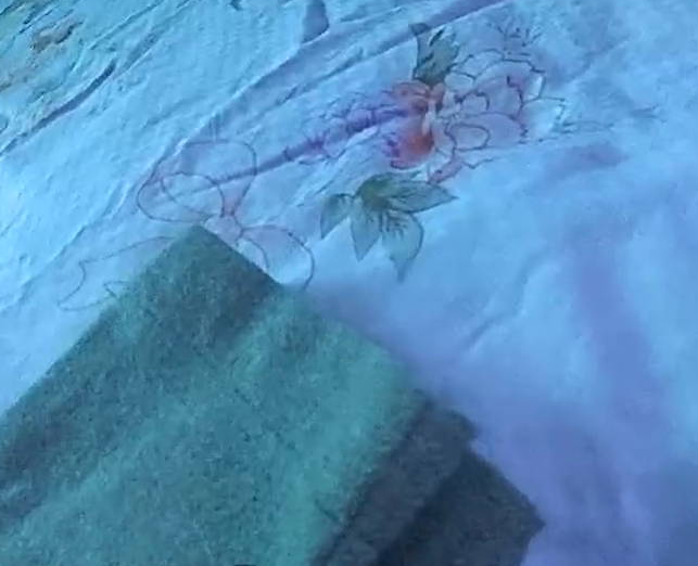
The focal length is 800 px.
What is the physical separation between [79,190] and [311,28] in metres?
0.138

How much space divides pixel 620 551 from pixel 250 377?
94 mm

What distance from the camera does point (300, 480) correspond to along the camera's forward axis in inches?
6.44

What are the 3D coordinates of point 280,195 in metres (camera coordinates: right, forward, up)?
(-0.024, 0.292, 0.032)

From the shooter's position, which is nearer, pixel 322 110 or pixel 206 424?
pixel 206 424

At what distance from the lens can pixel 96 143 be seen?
40.7 centimetres

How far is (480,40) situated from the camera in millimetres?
317

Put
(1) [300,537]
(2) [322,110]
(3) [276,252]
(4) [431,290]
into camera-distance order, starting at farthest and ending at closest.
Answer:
(2) [322,110]
(3) [276,252]
(4) [431,290]
(1) [300,537]

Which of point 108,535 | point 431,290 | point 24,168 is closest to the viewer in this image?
point 108,535

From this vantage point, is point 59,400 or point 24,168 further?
point 24,168

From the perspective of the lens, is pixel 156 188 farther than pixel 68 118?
No

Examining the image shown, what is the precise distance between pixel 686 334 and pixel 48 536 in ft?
0.539

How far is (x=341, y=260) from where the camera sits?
0.251 metres

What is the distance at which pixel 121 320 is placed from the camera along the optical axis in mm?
246

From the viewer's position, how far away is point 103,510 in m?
0.185

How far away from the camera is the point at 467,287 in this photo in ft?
0.718

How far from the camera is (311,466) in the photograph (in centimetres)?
16.4

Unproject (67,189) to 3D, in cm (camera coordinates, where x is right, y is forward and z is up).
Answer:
(-13.7, 38.2, 4.9)

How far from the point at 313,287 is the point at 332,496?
10.1 cm

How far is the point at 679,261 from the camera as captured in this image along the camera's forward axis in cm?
19.4

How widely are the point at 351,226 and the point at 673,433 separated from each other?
0.421 feet

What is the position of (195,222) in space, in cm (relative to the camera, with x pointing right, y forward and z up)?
(-5.7, 30.1, 2.3)

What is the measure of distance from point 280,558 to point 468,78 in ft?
0.676
